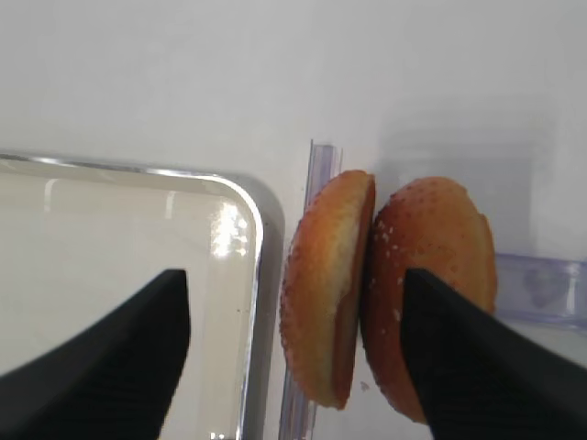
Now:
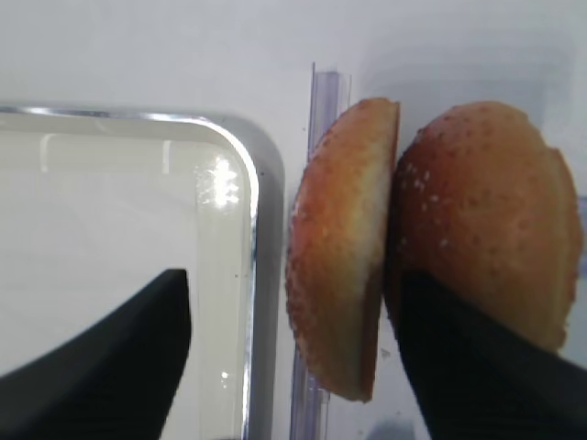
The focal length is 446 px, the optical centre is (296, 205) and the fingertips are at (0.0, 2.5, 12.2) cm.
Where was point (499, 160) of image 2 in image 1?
[440, 221]
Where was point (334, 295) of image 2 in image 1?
[314, 314]
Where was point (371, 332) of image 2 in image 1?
[343, 345]
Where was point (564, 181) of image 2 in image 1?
[486, 238]
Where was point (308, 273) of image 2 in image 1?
[297, 297]
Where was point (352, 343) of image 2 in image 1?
[327, 350]
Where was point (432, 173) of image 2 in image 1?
[394, 228]
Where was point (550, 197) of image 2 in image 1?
[474, 249]
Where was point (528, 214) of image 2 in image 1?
[458, 260]
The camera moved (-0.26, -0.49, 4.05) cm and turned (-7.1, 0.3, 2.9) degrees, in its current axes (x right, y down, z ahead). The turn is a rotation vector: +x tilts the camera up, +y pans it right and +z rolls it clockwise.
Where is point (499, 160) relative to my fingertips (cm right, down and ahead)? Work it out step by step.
Same point in image 1: (440, 221)
Lens distortion: small
With the camera's turn undone = (440, 221) rotated by (7.1, -0.3, -2.9) degrees = (437, 158)
Parallax in x = 437 - 499 = -62 px
Pixels from centre = 437 - 296 = 141 px
Depth = (focal length * move right - pixels from centre * move ahead) / parallax = (446 * (-0.26) - 141 * 4.05) / (-62) = (-115.96 - 571.05) / (-62) = -687.01 / (-62) = 11.1 cm
Right of the camera = (x - centre x) * depth / focal length = (499 - 296) * 11.1 / 446 = 5.1 cm
Down from the camera = (y - centre y) * depth / focal length = (160 - 205) * 11.1 / 446 = -1.1 cm
From the fingertips = (right, down, depth) - fingertips = (5.1, -1.1, 11.1) - (0.0, 2.5, 12.2) = (5.1, -3.6, -1.1) cm
Between the fingers? no
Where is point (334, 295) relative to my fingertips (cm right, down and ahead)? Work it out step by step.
Same point in image 1: (314, 314)
Lens distortion: small
With the camera's turn undone = (314, 314) rotated by (7.1, -0.3, -2.9) degrees = (315, 256)
Parallax in y = 256 - 295 = -39 px
Pixels from centre = 256 - 205 = 51 px
Depth = (focal length * move down - pixels from centre * move ahead) / parallax = (446 * (-0.49) - 51 * 4.05) / (-39) = (-218.54 - 206.55) / (-39) = -425.09 / (-39) = 10.9 cm
Right of the camera = (x - centre x) * depth / focal length = (334 - 296) * 10.9 / 446 = 0.9 cm
Down from the camera = (y - centre y) * depth / focal length = (295 - 205) * 10.9 / 446 = 2.2 cm
From the fingertips = (right, down, depth) - fingertips = (0.9, 2.2, 10.9) - (0.0, 2.5, 12.2) = (0.9, -0.3, -1.3) cm
Between the fingers? yes
